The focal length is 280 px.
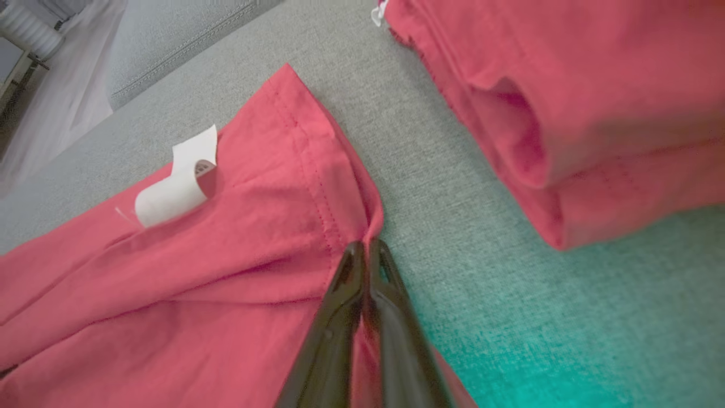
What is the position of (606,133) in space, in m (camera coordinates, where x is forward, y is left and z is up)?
(0.050, -0.045, 0.017)

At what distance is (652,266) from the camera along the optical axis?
0.246 feet

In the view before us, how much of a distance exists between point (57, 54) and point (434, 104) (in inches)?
134.16

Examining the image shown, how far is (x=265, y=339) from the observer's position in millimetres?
96

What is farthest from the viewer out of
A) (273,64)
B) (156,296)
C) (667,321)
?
(273,64)

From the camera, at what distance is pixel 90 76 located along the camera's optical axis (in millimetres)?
1483

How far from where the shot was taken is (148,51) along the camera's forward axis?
1.182 feet

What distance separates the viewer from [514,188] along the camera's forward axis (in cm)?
7.9

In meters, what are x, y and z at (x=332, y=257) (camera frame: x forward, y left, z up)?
(0.100, 0.011, -0.011)

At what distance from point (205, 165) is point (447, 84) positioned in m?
0.096

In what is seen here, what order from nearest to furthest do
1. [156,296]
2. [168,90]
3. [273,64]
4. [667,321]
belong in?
[667,321] → [156,296] → [273,64] → [168,90]

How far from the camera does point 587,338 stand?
0.244 feet

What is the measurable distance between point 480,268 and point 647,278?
0.044 meters

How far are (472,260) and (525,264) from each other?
16 mm

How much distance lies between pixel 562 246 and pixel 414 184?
53mm

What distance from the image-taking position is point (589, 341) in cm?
7.4

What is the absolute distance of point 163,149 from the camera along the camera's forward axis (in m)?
0.171

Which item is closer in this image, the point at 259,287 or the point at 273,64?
the point at 259,287

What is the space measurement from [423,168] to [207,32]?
1.280 ft

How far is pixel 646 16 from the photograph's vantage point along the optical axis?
0.060 metres

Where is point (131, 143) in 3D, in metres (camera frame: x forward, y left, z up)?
(0.192, 0.164, 0.059)

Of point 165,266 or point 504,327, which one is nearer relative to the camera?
point 504,327

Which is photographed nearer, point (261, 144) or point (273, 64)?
point (261, 144)
